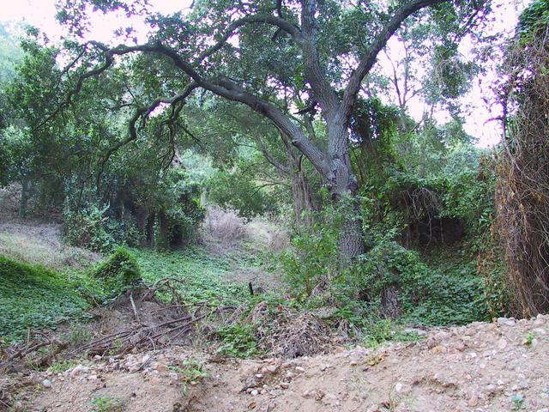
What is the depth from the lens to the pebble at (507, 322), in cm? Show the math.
Opposite edges: (497, 320), (515, 322)
True span across the line of sight ≈ 15.0 cm
Span in the image = √((515 − 497)² + (322 − 320)²) = 18 px
Focal length ≈ 420 px
Depth = focal length × true span / span in the image = 420 × 15.0 / 18 = 350.0 cm
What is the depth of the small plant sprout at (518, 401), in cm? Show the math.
Opposite edges: (517, 393), (517, 410)
True span across the line of sight ≈ 9.6 cm
Span in the image = 410 − 393 = 17 px
Depth = focal length × true span / span in the image = 420 × 9.6 / 17 = 237.2 cm
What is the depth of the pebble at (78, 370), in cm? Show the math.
Opposite edges: (70, 372), (88, 367)
True span across the line of sight ≈ 17.0 cm
Span in the image = √((88 − 70)² + (372 − 367)²) = 19 px
Depth = focal length × true span / span in the image = 420 × 17.0 / 19 = 375.8 cm
